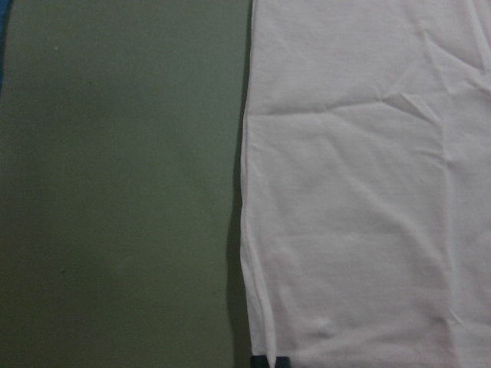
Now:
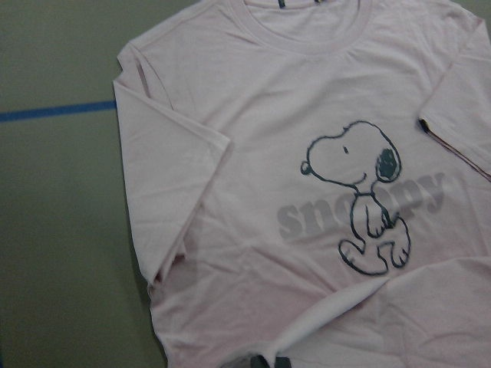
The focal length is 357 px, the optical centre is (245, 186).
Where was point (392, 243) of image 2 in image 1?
out of view
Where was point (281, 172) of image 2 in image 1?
out of view
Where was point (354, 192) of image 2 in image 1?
out of view
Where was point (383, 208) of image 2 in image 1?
out of view
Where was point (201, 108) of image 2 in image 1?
out of view
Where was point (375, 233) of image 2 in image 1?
out of view
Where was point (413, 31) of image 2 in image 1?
out of view
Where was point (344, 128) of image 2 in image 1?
out of view
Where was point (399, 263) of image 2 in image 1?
out of view
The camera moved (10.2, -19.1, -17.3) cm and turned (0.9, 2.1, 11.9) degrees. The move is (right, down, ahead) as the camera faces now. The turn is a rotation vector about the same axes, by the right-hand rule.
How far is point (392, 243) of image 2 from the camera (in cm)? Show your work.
In image 1: out of view, so can't triangulate
Depth ≈ 40.5 cm
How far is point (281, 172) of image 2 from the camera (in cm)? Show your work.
In image 1: out of view, so can't triangulate
Depth ≈ 40.3 cm
